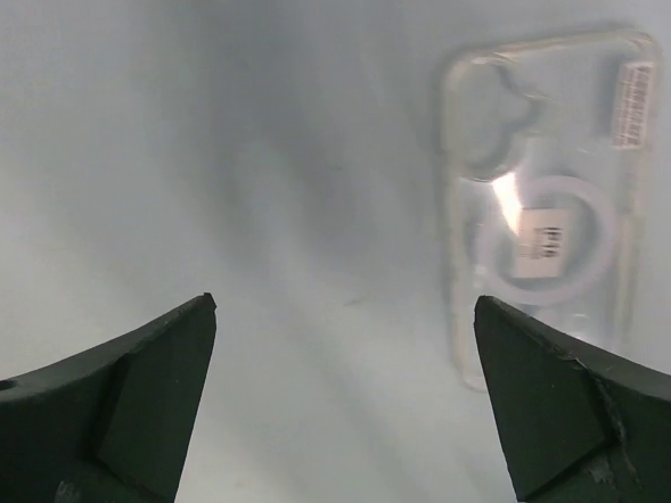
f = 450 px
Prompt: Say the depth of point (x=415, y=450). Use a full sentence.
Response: From the viewpoint of this photo, point (x=415, y=450) is 0.238 m away.

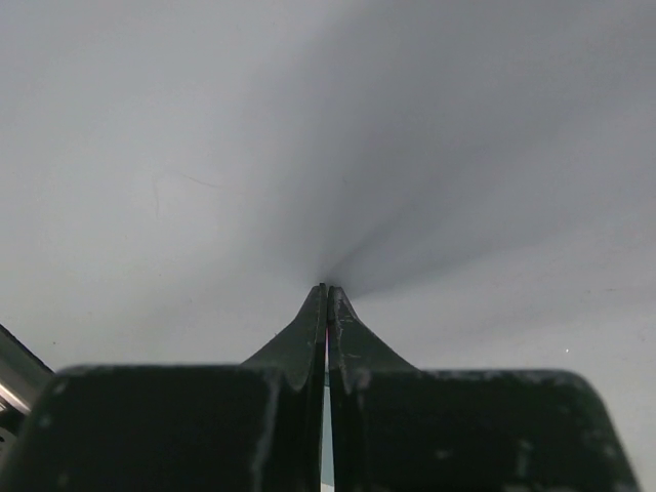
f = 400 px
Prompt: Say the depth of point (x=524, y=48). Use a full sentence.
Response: From the viewpoint of this photo, point (x=524, y=48) is 0.102 m away.

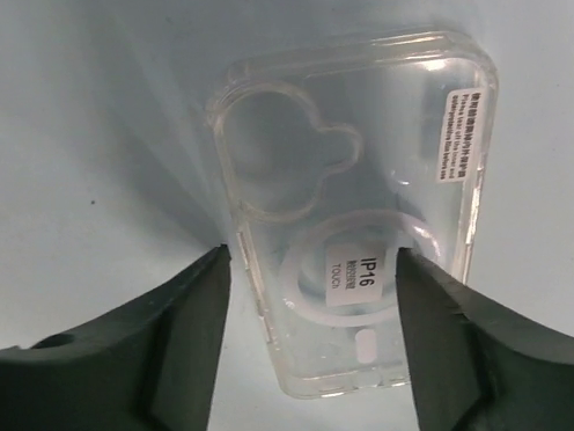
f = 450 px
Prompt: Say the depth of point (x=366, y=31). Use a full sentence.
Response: From the viewpoint of this photo, point (x=366, y=31) is 0.109 m away.

